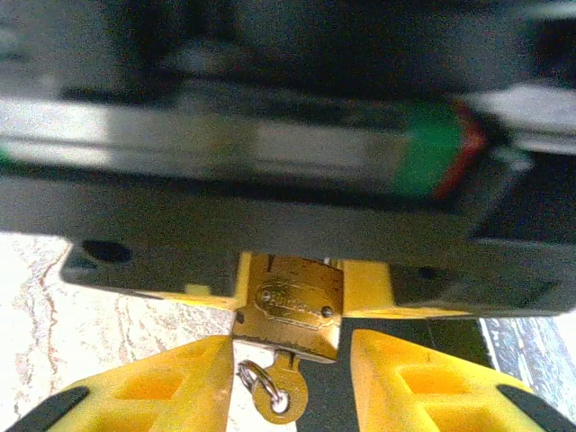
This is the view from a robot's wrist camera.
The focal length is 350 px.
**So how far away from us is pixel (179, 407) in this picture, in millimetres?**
59 millimetres

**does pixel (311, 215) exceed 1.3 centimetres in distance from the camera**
yep

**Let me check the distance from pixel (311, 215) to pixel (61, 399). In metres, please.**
0.062 metres

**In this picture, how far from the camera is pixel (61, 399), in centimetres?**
6.1 centimetres

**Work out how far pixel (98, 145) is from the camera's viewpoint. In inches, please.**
1.0 inches

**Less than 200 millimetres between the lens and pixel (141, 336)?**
yep

